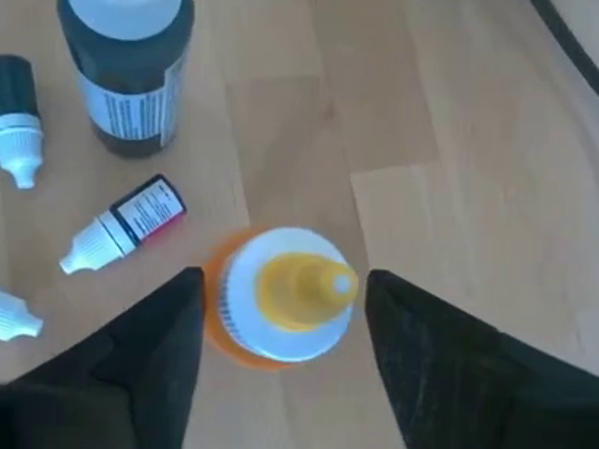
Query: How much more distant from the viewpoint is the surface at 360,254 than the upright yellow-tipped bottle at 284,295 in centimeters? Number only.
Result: 11.6
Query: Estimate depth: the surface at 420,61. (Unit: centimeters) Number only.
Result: 23.5
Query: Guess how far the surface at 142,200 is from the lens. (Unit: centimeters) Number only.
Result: 16.4
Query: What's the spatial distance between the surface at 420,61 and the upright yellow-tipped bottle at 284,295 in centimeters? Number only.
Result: 18.2
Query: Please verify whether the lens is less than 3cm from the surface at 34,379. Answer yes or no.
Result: no
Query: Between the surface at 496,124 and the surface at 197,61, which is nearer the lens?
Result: surface at 197,61
